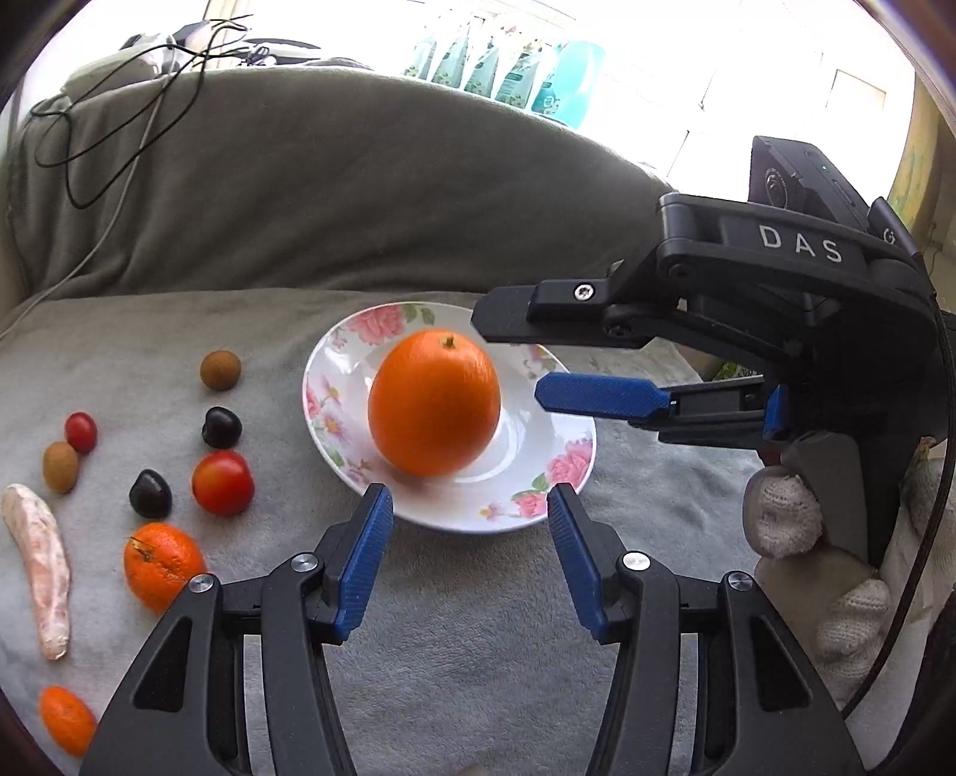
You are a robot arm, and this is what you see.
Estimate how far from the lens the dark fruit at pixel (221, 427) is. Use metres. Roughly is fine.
0.16 m
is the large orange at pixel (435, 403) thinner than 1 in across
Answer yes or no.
No
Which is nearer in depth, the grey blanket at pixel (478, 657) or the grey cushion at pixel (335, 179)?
The grey blanket
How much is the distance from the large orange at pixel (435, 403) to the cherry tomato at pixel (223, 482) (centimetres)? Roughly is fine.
11 cm
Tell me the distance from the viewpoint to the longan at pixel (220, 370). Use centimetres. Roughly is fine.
19 cm
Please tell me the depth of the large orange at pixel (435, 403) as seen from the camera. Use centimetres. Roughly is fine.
15 cm
